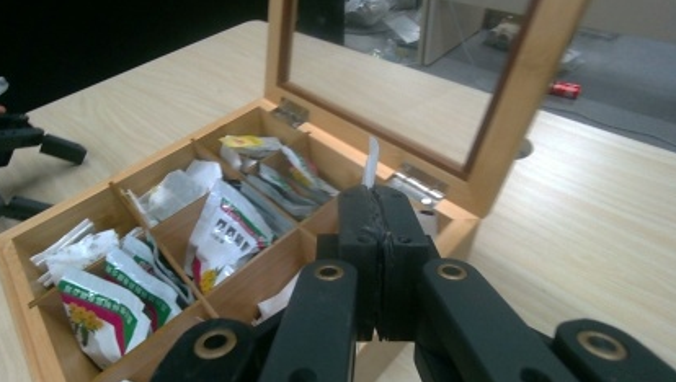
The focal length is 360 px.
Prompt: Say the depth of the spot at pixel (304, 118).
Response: 11.9 inches

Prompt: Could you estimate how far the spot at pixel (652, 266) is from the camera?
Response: 10.6 inches

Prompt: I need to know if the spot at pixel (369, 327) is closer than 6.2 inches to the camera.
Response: Yes

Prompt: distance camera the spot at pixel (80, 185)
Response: 14.8 inches

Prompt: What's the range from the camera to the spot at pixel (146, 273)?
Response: 8.0 inches

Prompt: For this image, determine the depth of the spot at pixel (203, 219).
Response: 9.8 inches

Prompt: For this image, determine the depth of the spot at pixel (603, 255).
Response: 11.0 inches

